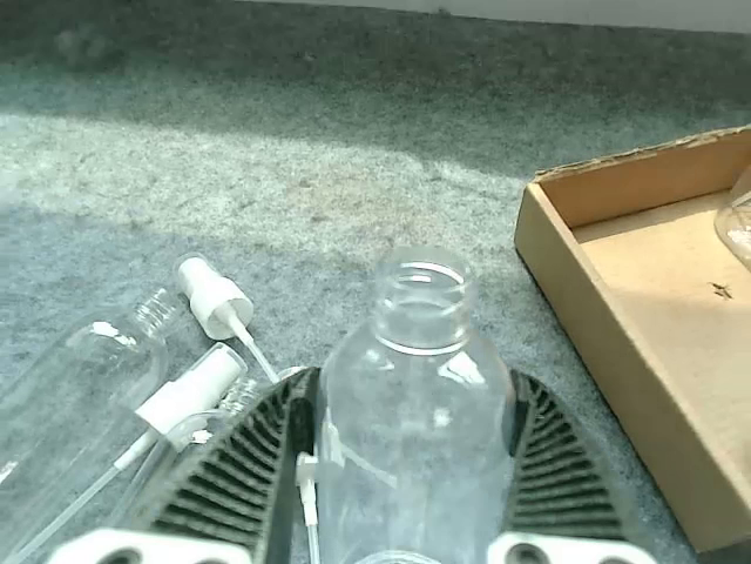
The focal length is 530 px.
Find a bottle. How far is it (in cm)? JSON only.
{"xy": [418, 396], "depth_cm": 10.9}
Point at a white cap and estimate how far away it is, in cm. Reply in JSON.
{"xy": [207, 288], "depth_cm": 23.0}
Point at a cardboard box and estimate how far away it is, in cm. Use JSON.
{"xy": [631, 267], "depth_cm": 26.2}
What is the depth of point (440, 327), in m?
0.11
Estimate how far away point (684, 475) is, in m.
0.18
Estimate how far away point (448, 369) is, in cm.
11.0
